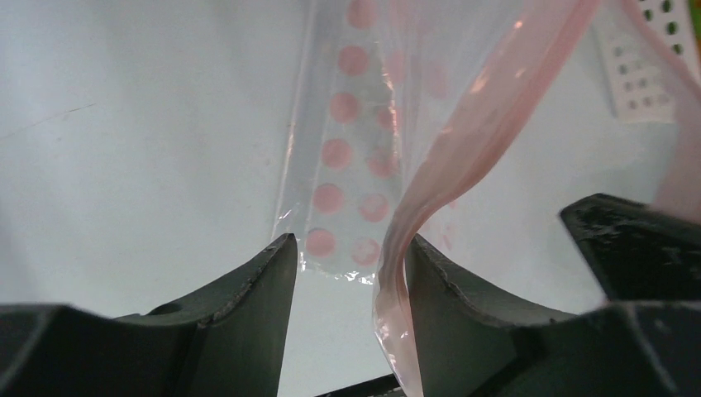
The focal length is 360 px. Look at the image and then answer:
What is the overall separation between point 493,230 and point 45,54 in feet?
1.35

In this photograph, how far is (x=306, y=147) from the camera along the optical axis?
0.31 meters

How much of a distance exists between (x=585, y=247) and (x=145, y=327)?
12.6 centimetres

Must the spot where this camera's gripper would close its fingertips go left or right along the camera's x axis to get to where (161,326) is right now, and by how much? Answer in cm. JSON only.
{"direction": "left", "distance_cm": 2.4}

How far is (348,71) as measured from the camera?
302mm

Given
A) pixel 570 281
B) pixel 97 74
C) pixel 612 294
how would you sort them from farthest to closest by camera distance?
pixel 570 281 > pixel 97 74 > pixel 612 294

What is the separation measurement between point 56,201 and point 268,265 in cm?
30.4

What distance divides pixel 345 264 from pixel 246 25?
22.1cm

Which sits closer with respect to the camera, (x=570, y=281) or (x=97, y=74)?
(x=97, y=74)

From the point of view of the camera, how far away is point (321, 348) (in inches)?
12.83

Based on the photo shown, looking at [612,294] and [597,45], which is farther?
[597,45]

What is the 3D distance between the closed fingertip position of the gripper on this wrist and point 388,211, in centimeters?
16.9

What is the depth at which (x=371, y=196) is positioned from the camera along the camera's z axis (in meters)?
0.31

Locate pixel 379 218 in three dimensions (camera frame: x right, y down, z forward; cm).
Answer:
(2.3, 1.8, 31.5)

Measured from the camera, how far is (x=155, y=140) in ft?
0.99

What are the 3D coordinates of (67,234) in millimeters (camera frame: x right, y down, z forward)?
(-250, 31, 308)

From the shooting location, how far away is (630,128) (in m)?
0.31

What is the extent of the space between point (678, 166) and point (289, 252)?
1.203 feet

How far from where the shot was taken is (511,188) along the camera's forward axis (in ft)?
1.03

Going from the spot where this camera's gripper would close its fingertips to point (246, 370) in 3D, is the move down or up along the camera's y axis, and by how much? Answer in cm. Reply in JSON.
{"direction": "down", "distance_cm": 2.1}

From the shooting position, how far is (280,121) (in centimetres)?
30.4

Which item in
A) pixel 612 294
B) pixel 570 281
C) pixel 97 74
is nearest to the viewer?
pixel 612 294

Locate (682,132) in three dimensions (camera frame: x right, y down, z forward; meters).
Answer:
(0.292, -0.059, 0.313)

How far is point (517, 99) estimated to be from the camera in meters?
0.31

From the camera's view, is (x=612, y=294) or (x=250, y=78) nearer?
(x=612, y=294)

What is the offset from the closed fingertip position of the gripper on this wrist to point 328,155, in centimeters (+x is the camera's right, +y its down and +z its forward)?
(-2.0, -5.7, 15.9)

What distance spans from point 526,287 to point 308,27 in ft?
0.98
